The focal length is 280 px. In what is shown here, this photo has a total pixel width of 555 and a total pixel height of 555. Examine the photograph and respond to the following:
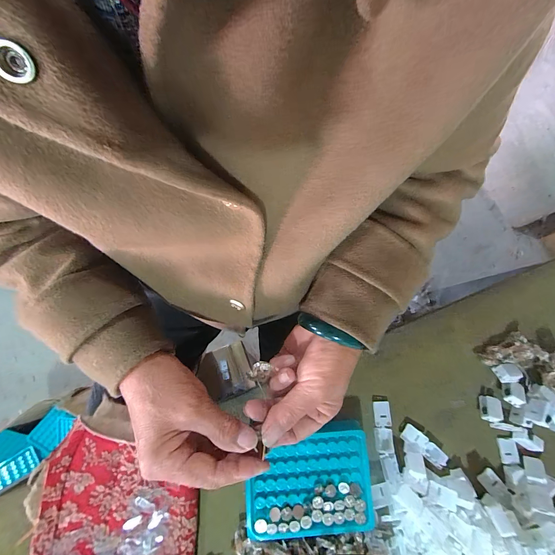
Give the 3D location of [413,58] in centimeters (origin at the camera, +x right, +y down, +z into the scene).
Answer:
(6.4, -10.3, 12.9)

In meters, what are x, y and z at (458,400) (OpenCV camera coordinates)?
(0.223, 0.152, 0.342)

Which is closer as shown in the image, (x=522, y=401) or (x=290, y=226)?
(x=290, y=226)

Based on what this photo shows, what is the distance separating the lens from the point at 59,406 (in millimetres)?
701

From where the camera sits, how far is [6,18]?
7.9cm

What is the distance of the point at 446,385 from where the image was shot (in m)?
0.35

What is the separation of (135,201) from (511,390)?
43.2 centimetres

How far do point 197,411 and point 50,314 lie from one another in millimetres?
140

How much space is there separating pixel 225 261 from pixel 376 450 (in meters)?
0.28

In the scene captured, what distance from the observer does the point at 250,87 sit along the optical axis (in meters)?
0.12

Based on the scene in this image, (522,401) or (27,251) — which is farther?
(522,401)

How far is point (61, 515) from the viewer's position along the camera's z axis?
0.29 m

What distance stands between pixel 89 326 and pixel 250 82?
0.21 m

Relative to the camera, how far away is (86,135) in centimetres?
10.0

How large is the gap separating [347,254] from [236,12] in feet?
0.62

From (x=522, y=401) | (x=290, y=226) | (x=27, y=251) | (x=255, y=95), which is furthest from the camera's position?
(x=522, y=401)

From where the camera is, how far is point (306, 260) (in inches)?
8.12

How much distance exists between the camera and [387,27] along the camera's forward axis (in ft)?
0.41

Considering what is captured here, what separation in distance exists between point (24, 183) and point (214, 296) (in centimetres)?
14.6

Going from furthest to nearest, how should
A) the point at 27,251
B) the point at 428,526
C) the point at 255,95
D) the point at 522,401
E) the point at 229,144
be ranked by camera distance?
the point at 522,401
the point at 428,526
the point at 27,251
the point at 229,144
the point at 255,95

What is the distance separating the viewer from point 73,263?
0.24 meters

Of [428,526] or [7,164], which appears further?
[428,526]

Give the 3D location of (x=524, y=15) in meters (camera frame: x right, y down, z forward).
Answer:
(0.099, -0.106, 0.110)
